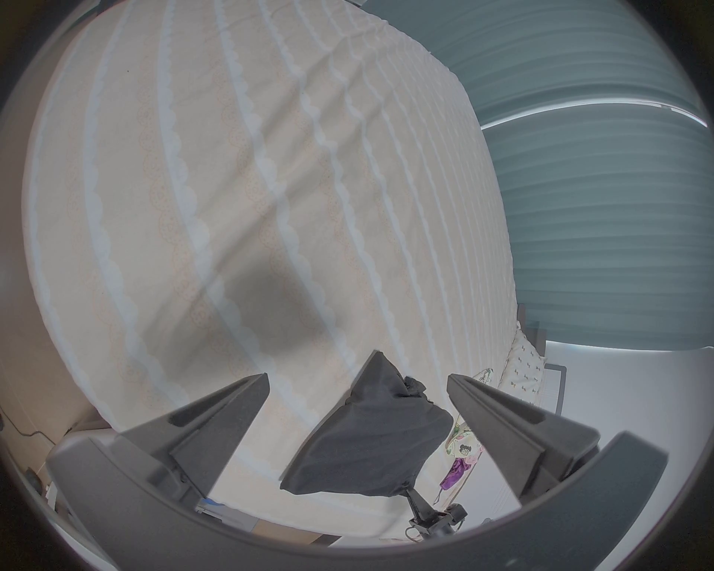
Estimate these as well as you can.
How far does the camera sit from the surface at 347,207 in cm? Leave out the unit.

21

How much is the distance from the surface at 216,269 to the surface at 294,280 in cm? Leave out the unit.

7

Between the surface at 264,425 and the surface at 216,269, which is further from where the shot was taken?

surface at 264,425

